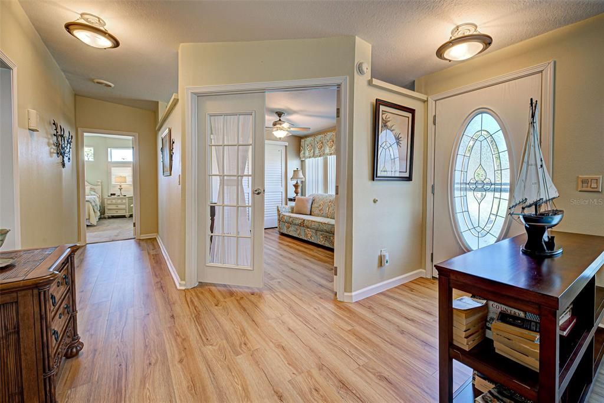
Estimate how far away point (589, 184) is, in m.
1.98
